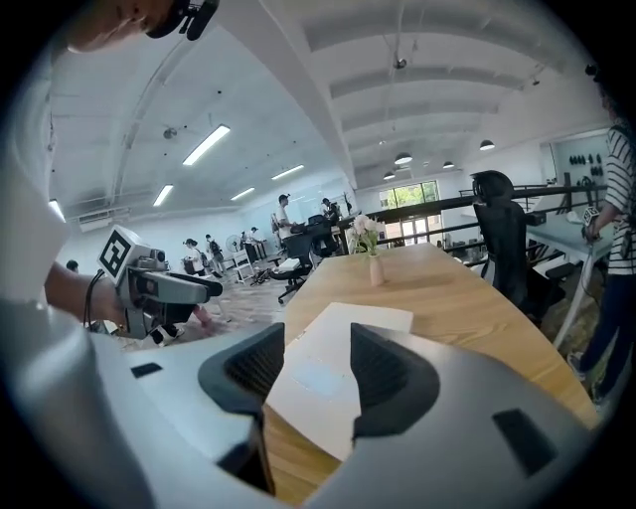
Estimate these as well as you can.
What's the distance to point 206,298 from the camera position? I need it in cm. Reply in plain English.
Measured from the camera, point 206,298 is 16.8 cm away.
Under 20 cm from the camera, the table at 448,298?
no
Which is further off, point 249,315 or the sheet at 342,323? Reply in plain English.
From the camera's viewpoint, the farther of point 249,315 and the sheet at 342,323 is point 249,315.
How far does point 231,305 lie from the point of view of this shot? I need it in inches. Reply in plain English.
Point 231,305 appears at a camera distance of 99.2 in.
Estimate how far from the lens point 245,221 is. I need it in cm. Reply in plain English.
Looking through the camera, point 245,221 is about 605.2 cm away.
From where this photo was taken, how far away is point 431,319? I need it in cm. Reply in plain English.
From where the picture was taken, point 431,319 is about 33.2 cm away.
